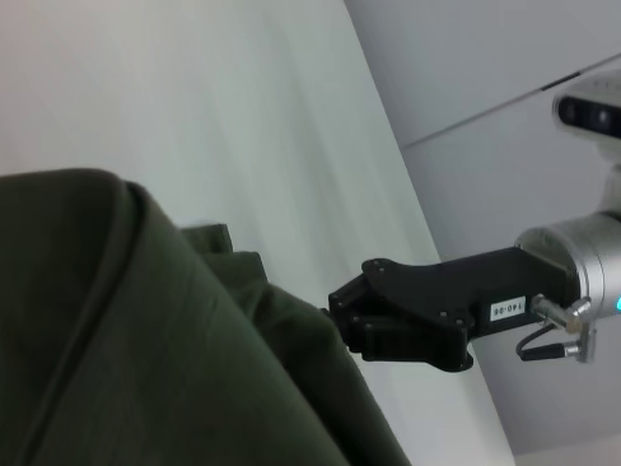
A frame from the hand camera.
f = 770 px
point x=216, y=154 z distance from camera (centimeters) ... 52.6
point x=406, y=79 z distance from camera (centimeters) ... 91.3
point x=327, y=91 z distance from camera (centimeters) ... 75.8
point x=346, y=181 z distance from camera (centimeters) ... 71.9
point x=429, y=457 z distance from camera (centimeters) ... 66.4
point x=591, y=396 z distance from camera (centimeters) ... 87.5
